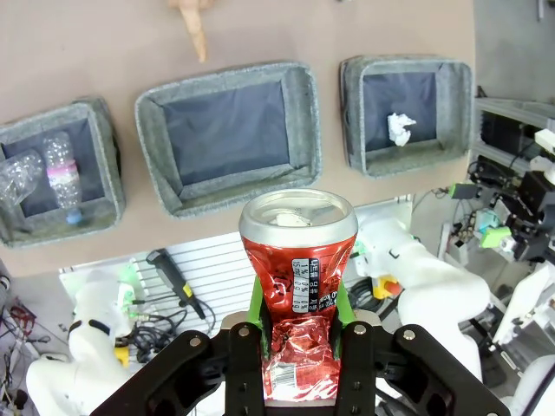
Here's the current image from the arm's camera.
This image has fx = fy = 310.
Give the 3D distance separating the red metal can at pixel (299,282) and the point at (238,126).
Roughly 47.3 cm
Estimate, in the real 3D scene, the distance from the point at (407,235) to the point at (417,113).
Roughly 33.4 cm
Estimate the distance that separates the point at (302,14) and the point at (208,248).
Roughly 60.4 cm
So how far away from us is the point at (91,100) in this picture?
Roughly 43.5 cm
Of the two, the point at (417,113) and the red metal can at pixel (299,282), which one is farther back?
The point at (417,113)
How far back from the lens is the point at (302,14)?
Roughly 48.7 cm
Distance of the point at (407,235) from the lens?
Roughly 80.3 cm
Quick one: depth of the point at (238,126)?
Roughly 55.0 cm
